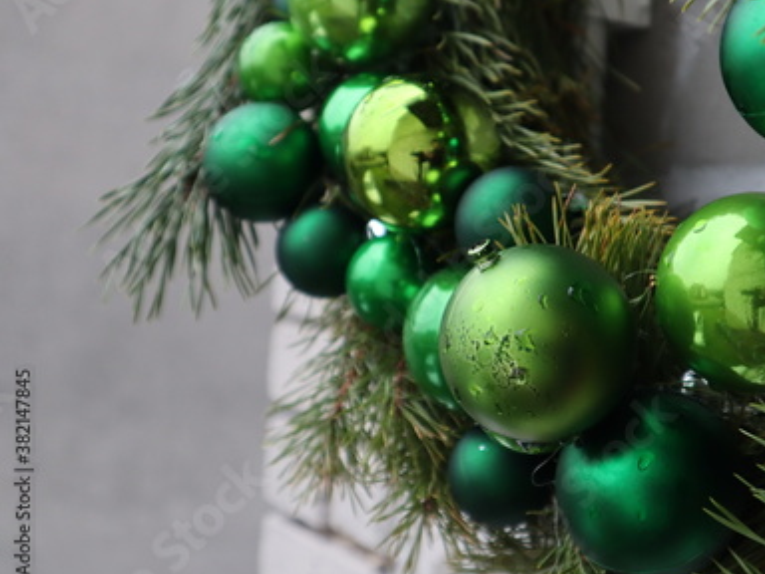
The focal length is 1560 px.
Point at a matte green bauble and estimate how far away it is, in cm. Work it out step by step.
Location: (538, 343)
Endpoints: (528, 441), (546, 246)
Span in the image = sqrt((546 - 528)^2 + (441 - 246)^2) = 196 px
Physical span: about 6.0 cm
Depth = focal length * physical span / span in the image = 1560 * 6.0 / 196 = 47.8 cm
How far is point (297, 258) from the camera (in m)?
0.63
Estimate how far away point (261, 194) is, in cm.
63.1
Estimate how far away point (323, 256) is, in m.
0.63
